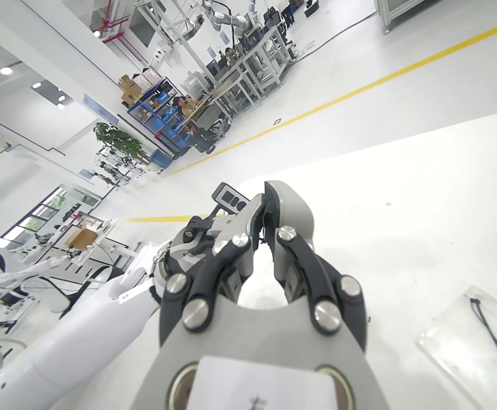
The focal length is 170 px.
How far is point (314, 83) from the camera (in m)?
2.660
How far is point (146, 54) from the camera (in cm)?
530.7
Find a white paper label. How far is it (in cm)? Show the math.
Location: (225, 383)
Endpoints: (193, 383), (333, 383)
Size in pixels = 333 − 193 = 140 px
Physical size ≈ 3.7 cm
Depth = focal length × physical size ÷ size in pixels = 170 × 3.7 ÷ 140 = 4.5 cm
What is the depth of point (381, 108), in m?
1.519
